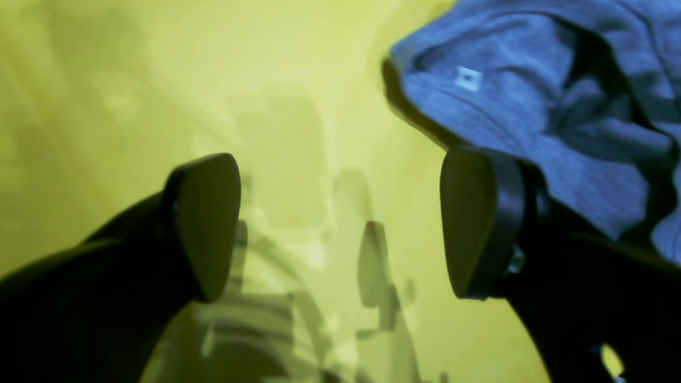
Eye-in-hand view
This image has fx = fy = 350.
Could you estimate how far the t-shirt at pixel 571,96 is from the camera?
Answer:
9.5in
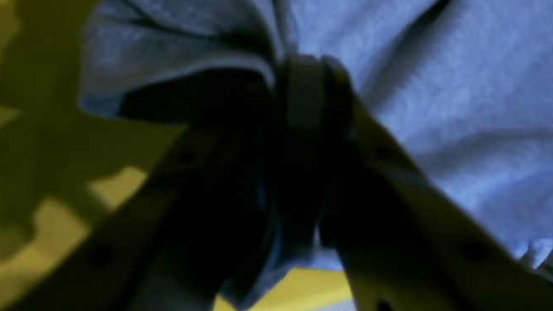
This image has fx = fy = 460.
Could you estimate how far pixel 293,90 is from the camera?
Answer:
4.1in
